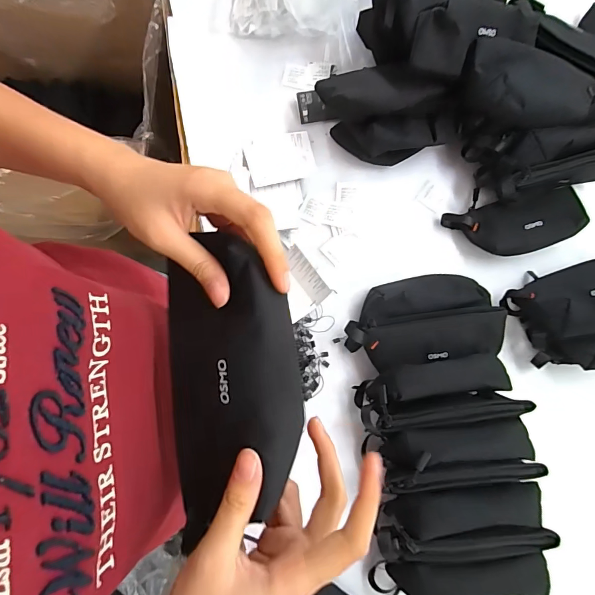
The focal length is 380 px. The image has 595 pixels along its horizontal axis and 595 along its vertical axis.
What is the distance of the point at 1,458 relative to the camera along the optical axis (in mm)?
165

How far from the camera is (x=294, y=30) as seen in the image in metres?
0.629

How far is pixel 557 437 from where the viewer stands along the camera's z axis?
2.167ft

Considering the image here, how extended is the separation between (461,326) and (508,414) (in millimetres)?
121

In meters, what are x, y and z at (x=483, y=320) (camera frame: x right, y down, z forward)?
(0.257, 0.031, 0.527)

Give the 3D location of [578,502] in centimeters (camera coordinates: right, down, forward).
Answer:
(45.1, 32.8, 62.6)

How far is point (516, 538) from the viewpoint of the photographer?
46.1 centimetres

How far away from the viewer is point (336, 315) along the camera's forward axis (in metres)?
0.575

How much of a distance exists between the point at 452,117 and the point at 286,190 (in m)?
0.270

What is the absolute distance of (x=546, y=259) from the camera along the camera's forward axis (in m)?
0.597

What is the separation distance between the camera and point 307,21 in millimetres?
603

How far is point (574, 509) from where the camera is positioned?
0.617m

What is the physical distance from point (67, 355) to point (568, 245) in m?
0.688

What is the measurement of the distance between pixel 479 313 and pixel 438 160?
25.9cm

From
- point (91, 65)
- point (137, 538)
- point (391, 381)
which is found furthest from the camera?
point (91, 65)

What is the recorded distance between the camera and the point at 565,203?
0.575 meters

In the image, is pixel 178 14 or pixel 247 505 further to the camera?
pixel 178 14

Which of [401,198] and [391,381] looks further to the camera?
[401,198]

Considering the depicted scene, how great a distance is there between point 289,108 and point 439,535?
0.647 m

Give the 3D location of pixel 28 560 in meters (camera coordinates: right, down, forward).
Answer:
(-0.115, 0.112, 0.168)

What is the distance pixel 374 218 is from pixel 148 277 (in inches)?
14.26

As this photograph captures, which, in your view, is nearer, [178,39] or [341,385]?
[341,385]

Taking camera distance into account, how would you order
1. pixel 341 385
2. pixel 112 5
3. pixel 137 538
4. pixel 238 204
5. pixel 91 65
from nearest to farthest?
pixel 238 204
pixel 137 538
pixel 341 385
pixel 112 5
pixel 91 65
